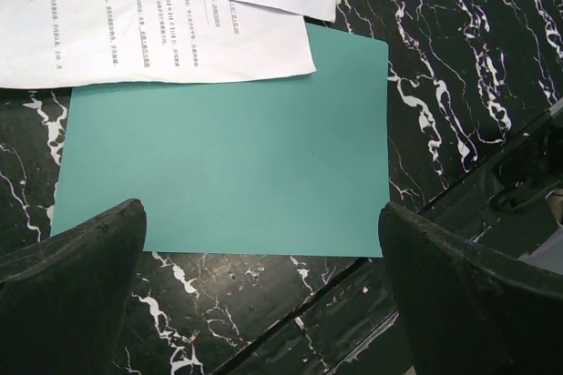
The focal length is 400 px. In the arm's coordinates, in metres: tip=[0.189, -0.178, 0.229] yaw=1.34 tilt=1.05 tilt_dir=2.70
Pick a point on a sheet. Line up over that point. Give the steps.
Sheet: at (66, 26)
Spot straight below the gripper: (183, 211)
Offset right in the image ≈ -0.103 m
Offset up in the image ≈ 0.155 m
Image right, in the arm's axes = (cos(yaw), sin(yaw)) = (cos(1.34), sin(1.34)) = (0.229, 0.973)
Image up, in the arm's axes = (-sin(yaw), cos(yaw)) = (-0.973, 0.229)
Move = offset right · image right + offset up · image up = -0.103 · (0.229, 0.973) + 0.155 · (-0.973, 0.229) = (-0.174, -0.065) m
Target = tip + move = (0.189, -0.178) + (-0.174, -0.065) = (0.015, -0.243) m
Distance to move = √((-0.174)² + (-0.065)²) = 0.186 m
Lined up to begin with (within 0.02 m)? 0.186 ≥ 0.02, so no
